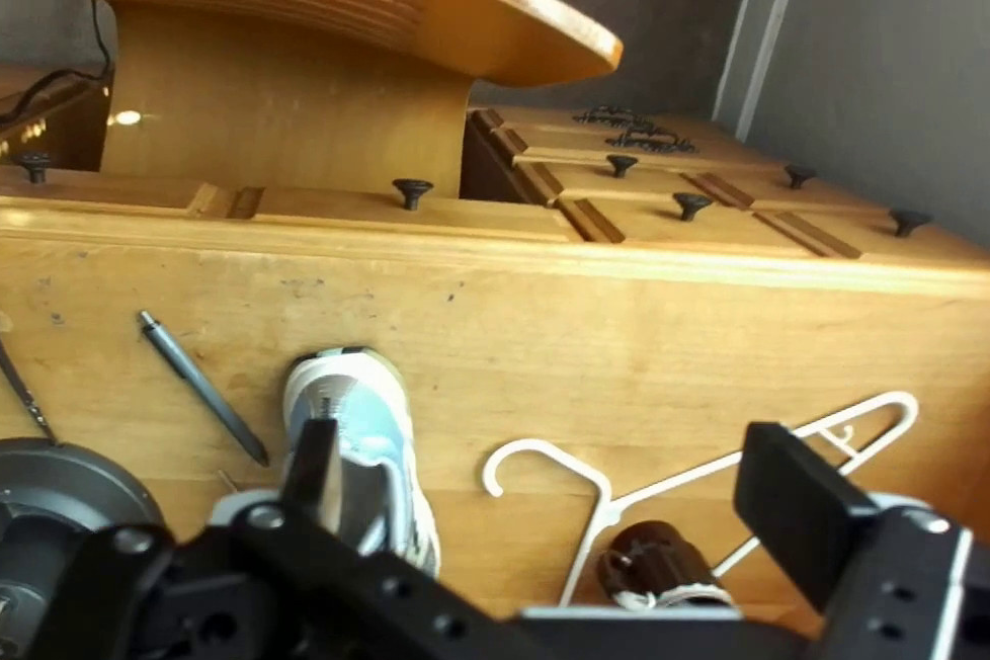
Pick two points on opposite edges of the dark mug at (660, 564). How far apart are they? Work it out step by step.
True size ≈ 8.4 cm
Endpoints: (593, 566), (708, 564)
Size in the image = √((708 − 593)² + (566 − 564)²) = 115 px
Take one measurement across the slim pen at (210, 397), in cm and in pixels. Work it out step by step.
True size ≈ 14.1 cm
Endpoints: (138, 312), (267, 465)
Size in the image = √((267 − 138)² + (465 − 312)²) = 200 px
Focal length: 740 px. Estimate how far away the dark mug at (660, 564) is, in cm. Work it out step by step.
Distance from the camera = focal length × true size ÷ size in the image = 740 × 8.4 ÷ 115 = 54.1 cm
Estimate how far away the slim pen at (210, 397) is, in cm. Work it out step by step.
Distance from the camera = focal length × true size ÷ size in the image = 740 × 14.1 ÷ 200 = 52.2 cm
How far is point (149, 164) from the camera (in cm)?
78.2
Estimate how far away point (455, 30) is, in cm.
45.0
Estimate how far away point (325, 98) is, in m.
0.755
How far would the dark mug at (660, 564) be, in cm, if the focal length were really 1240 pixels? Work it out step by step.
Distance from the camera = focal length × true size ÷ size in the image = 1240 × 8.4 ÷ 115 = 90.6 cm
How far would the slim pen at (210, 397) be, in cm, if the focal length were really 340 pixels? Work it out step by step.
Distance from the camera = focal length × true size ÷ size in the image = 340 × 14.1 ÷ 200 = 24.0 cm
